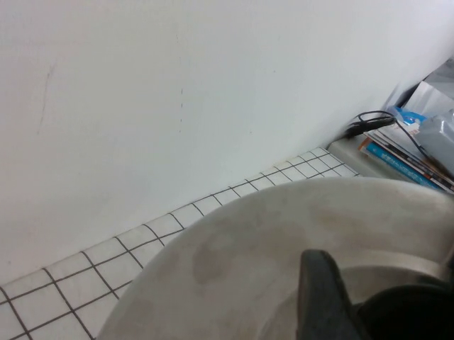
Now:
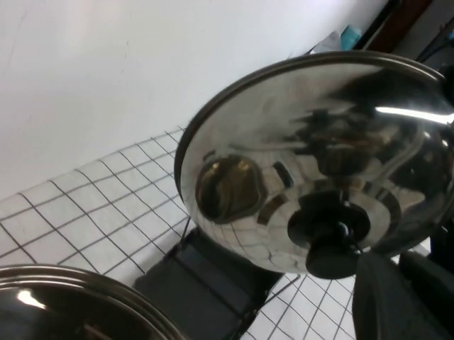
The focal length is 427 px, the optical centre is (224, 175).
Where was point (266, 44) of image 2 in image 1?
[356, 90]
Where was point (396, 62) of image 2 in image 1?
moved
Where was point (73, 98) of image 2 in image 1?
[131, 155]
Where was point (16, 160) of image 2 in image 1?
[78, 219]
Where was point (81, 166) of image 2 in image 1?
[150, 220]
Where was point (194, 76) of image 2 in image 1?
[269, 128]
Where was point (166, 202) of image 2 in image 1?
hidden
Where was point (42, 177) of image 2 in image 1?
[109, 235]
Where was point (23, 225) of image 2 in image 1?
[82, 286]
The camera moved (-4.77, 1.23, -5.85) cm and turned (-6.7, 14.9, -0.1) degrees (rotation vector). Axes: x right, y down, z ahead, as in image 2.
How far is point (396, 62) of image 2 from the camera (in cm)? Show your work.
In image 1: it moved, so can't triangulate
Depth: about 23.2 cm
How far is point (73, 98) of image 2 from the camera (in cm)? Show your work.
In image 1: (131, 155)
Lens distortion: small
Without the rotation = (131, 155) rotated by (6.7, -14.9, 0.1) degrees = (2, 99)
Disparity in x = 2 - 73 = -71 px
Pixels from centre = 2 - 224 = -222 px
Depth = (focal length * move right - pixels from centre * move ahead) / disparity = (427 * (-4.77) - (-222) * (-5.85)) / (-71) = (-2036.79 - 1298.7) / (-71) = -3335.49 / (-71) = 47.0 cm
